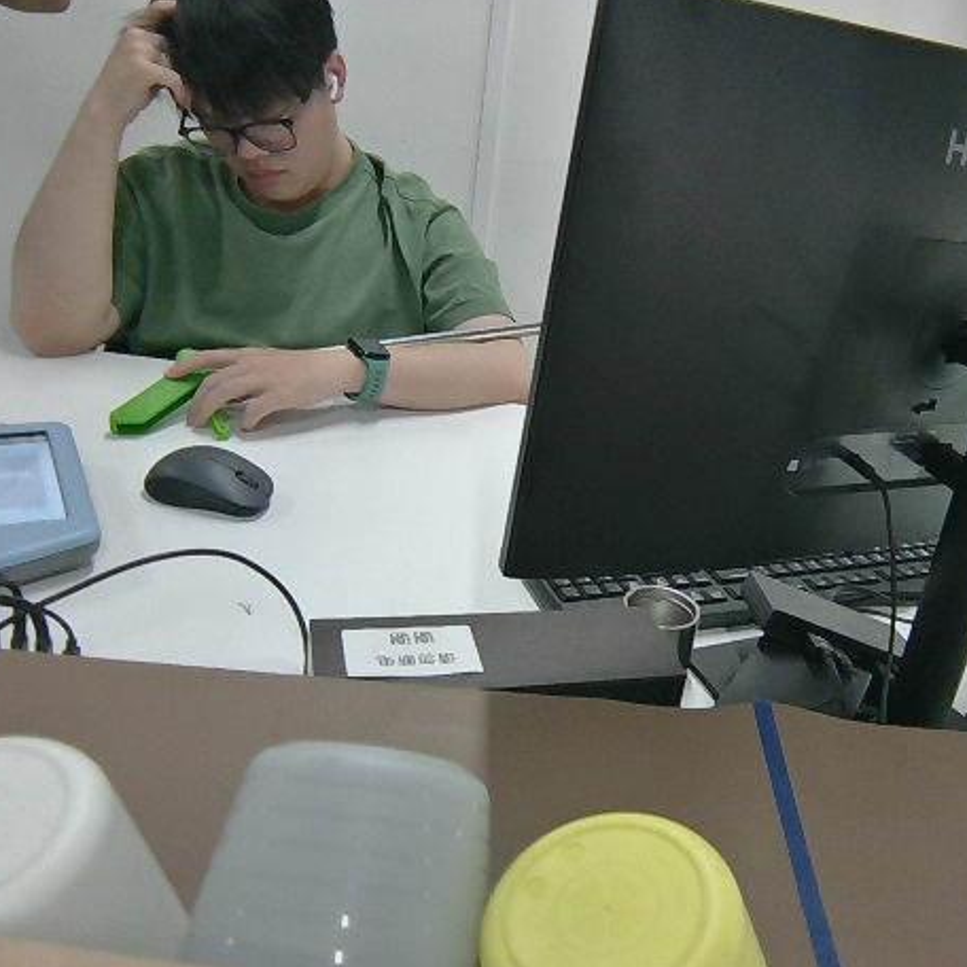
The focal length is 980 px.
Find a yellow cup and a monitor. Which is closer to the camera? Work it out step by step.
Yellow cup: pixel (622, 910), depth ≈ 20.6 cm
Monitor: pixel (804, 198), depth ≈ 50.8 cm
Compare the depths: 20.6 < 50.8
Closer: yellow cup
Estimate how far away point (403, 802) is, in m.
0.215
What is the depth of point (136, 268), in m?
1.148
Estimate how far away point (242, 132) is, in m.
1.065
